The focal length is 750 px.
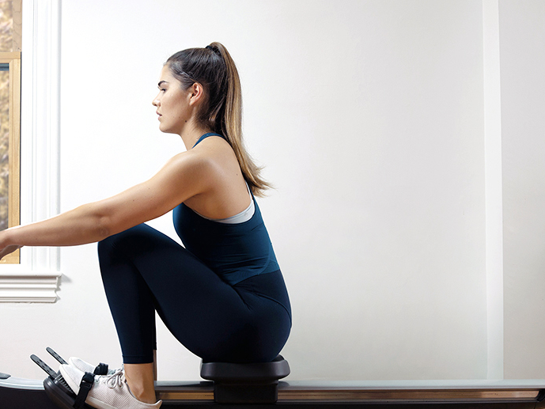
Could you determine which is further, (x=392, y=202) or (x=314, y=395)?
(x=392, y=202)

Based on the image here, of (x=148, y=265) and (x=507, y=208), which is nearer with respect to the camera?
(x=148, y=265)

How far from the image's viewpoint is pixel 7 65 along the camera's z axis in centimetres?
318

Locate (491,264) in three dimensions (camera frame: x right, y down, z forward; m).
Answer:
(0.87, 0.25, 3.05)

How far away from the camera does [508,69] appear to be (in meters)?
3.05

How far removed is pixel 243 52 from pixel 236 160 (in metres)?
1.32

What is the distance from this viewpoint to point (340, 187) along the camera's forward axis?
10.1 ft

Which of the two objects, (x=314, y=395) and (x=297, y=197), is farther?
(x=297, y=197)

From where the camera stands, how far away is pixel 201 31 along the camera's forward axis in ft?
10.2

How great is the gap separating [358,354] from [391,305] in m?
0.24

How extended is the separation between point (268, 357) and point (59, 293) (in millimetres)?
1403

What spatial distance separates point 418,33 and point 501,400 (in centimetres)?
173

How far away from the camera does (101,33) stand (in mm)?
3089

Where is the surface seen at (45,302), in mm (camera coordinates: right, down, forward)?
(-916, 396, 2951)

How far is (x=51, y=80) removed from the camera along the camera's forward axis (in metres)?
3.05

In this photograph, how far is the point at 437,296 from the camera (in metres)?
3.06

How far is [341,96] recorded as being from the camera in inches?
123

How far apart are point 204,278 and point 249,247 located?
0.18 metres

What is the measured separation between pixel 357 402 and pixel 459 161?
154 cm

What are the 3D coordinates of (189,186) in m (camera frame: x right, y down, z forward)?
(-0.20, -0.04, 1.77)

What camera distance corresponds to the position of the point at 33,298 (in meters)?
2.94
